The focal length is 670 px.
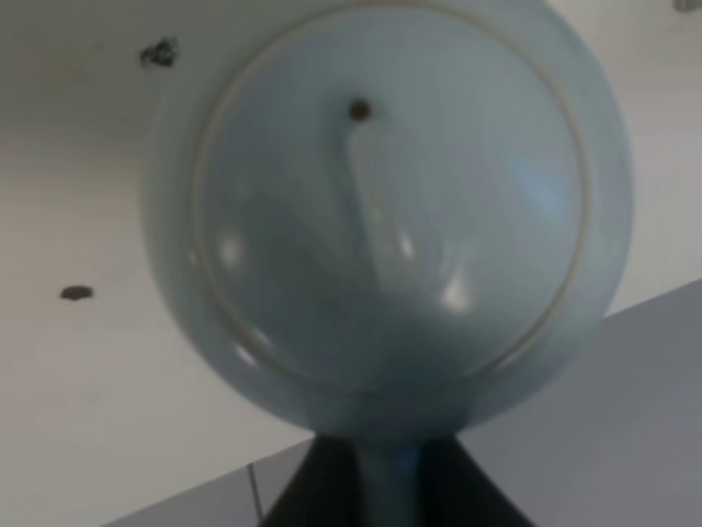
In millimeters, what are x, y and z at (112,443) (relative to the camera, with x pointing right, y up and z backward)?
(-128, -94, -358)

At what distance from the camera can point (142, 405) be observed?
0.334 meters

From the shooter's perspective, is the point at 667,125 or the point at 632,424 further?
the point at 632,424

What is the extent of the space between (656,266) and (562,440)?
0.684 feet

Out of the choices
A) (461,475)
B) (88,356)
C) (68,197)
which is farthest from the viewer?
(88,356)

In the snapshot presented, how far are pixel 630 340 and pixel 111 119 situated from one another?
434 millimetres

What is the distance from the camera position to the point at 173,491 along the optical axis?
426mm

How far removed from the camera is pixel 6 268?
23.9cm

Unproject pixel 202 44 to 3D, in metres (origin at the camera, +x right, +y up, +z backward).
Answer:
(-0.042, 0.062, -0.188)

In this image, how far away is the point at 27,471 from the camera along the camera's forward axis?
14.16 inches

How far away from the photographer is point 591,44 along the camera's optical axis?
0.733 ft

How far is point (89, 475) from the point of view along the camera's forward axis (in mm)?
382

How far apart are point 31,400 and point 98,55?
18.7 centimetres

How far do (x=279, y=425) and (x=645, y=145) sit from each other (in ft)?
0.802

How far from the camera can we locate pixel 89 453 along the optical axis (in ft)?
1.183

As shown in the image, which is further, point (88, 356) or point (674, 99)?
point (88, 356)

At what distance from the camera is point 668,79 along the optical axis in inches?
9.65

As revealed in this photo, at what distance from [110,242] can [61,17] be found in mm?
87

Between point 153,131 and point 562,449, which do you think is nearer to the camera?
point 153,131

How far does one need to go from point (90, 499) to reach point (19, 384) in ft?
0.467

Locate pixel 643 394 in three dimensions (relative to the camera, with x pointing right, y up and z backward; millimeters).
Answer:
(215, -96, -500)

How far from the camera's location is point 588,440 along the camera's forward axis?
501 millimetres

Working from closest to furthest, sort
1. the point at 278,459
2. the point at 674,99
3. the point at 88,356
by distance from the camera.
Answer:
the point at 674,99 → the point at 88,356 → the point at 278,459
